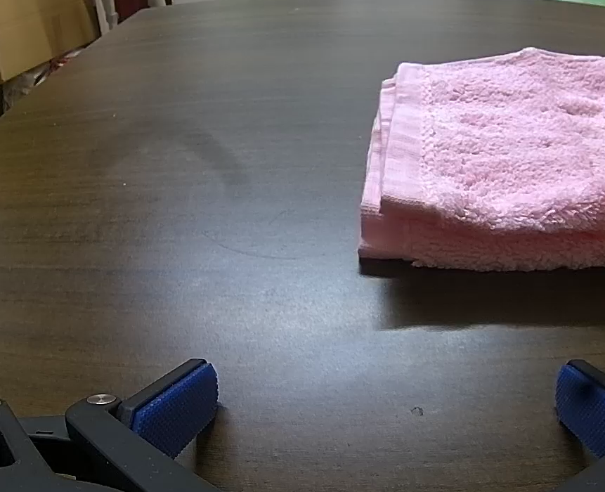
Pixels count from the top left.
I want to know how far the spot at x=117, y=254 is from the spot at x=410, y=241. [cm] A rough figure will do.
12 cm
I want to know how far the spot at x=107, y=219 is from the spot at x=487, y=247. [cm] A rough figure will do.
17 cm
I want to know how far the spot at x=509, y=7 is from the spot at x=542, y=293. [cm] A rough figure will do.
46 cm
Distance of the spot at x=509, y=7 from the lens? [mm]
504 mm
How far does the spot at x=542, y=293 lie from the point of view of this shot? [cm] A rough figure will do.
17 cm
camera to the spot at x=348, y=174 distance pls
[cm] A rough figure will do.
25 cm
